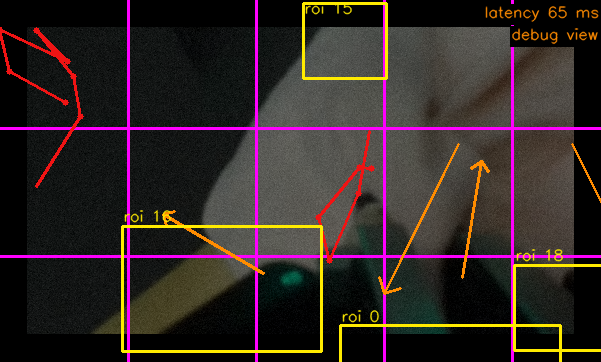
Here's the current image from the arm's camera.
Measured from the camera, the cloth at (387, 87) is 164 millimeters away.
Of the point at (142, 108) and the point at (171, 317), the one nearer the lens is the point at (171, 317).
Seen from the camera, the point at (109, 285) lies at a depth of 1833 millimeters.
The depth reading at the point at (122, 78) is 1883 millimeters.
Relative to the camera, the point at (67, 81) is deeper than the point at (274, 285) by 1914 millimeters.
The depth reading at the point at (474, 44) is 177 millimeters.
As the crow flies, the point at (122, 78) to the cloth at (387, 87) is 1833 millimeters.
